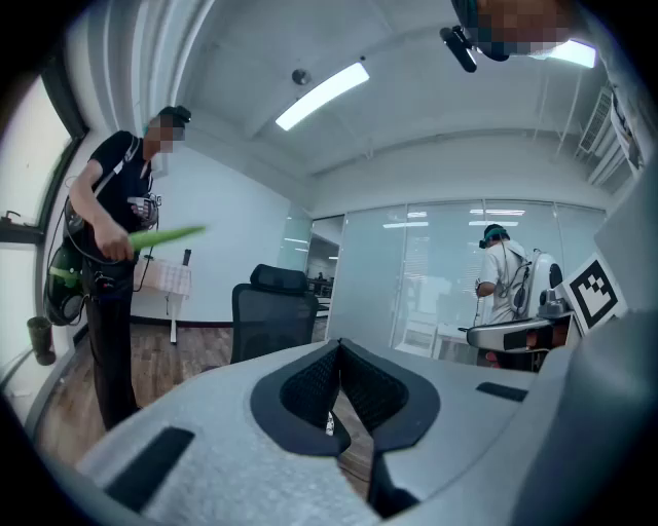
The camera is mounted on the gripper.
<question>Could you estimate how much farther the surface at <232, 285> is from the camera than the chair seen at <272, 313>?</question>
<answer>130 centimeters</answer>
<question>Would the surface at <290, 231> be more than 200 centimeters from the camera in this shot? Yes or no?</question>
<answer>Yes</answer>
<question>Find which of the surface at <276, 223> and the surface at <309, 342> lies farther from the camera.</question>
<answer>The surface at <276, 223></answer>
